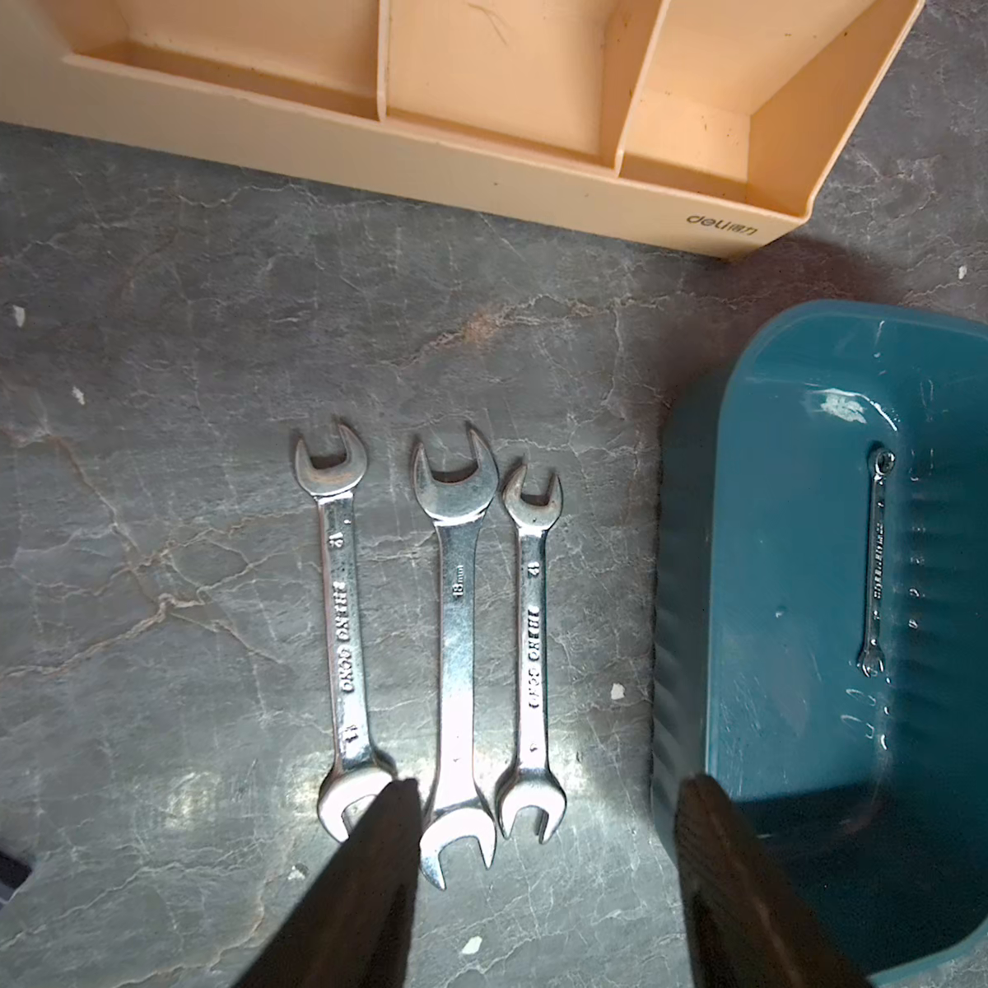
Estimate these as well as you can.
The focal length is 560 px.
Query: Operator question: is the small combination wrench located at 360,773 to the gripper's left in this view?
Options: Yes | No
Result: Yes
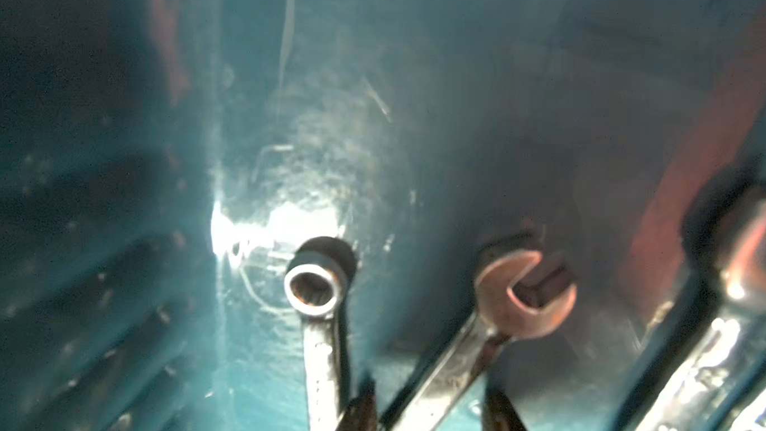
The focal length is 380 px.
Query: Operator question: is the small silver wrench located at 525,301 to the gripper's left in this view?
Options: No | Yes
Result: No
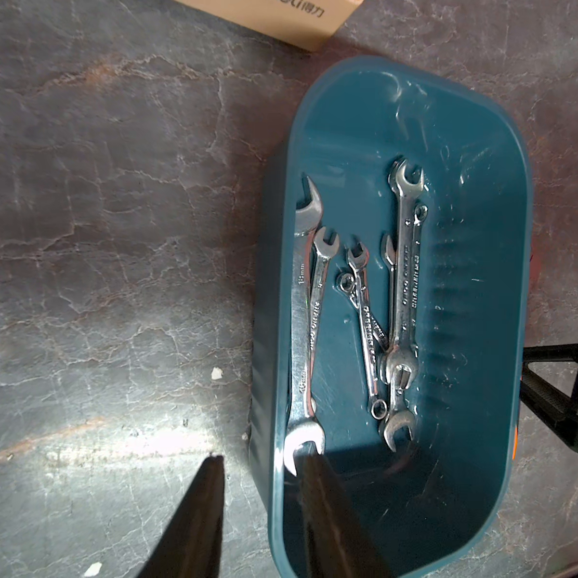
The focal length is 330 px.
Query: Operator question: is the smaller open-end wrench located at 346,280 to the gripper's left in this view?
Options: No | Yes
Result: No
